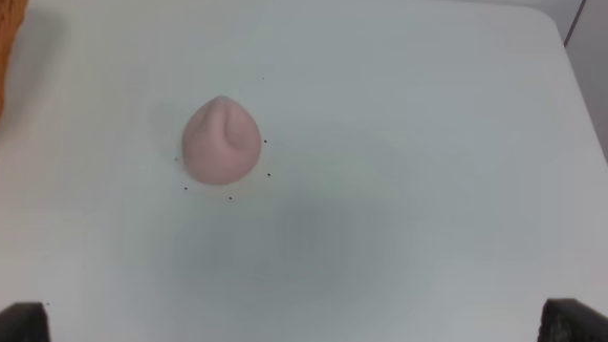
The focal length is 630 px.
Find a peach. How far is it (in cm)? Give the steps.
Pixel: (221, 140)
Endpoints: (190, 174), (250, 114)
Apparent size = sqrt((250 - 190)^2 + (174 - 114)^2) = 85 px
Real size ≈ 6.7 cm
Distance = focal length * real size / apparent size = 630 * 6.7 / 85 = 49.7 cm
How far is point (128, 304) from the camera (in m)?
0.428
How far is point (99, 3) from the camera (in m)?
0.662
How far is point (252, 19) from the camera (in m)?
0.641
